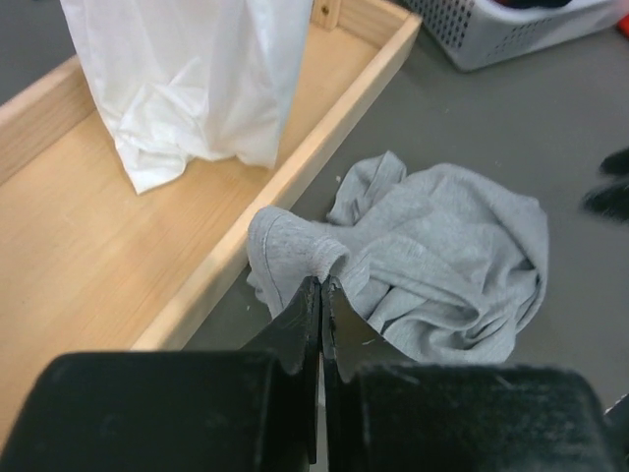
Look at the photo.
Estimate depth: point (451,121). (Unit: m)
I'd estimate 0.438 m.

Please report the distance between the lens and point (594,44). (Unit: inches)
About 20.9 in.

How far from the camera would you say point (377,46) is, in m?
About 0.466 m from the camera.

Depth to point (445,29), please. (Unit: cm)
Somewhere near 45.3 cm.

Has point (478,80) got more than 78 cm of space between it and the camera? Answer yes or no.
No.

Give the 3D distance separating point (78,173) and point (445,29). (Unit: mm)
Roughly 430 mm.

